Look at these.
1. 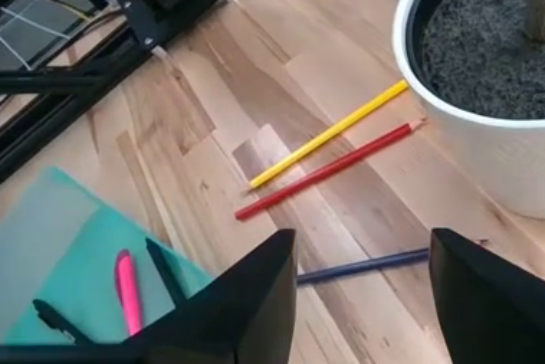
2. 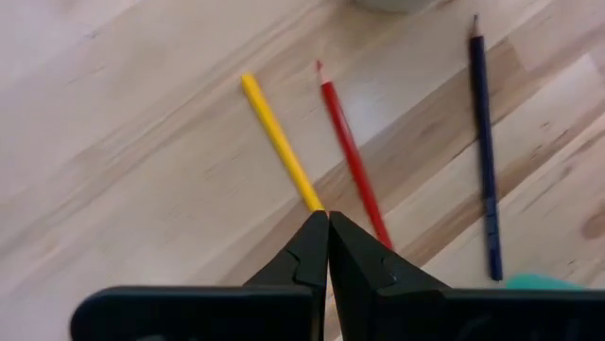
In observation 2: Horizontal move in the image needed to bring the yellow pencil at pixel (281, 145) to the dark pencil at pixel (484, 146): right.
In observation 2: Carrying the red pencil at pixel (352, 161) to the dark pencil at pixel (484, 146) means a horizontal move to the right in the frame.
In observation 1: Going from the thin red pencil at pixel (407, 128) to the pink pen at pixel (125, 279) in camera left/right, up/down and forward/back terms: 23.3 centimeters left, 12.5 centimeters down and 3.3 centimeters forward.
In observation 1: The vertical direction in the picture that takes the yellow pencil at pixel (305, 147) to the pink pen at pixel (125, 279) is down.
